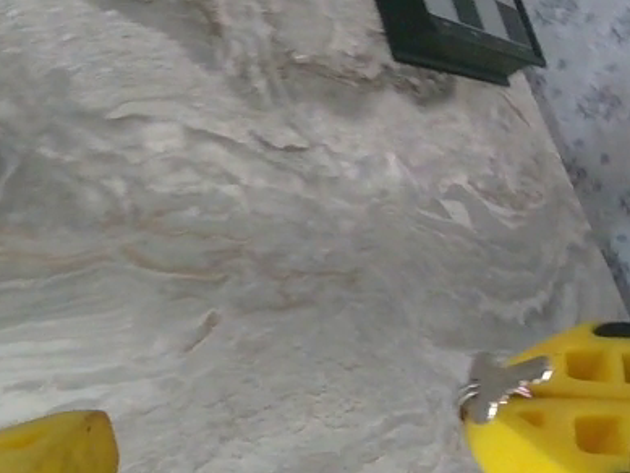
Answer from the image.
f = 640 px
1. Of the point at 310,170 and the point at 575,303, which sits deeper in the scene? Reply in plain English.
I'd go with the point at 575,303.
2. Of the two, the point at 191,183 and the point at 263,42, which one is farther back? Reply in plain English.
The point at 263,42 sits farther back.
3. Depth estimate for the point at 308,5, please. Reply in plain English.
That's 41.2 centimetres.
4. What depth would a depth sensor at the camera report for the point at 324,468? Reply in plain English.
30.3 centimetres, roughly.
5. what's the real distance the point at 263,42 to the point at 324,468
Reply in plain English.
Straight line: 23.4 centimetres.
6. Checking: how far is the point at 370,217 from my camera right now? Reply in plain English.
Roughly 38.5 centimetres.
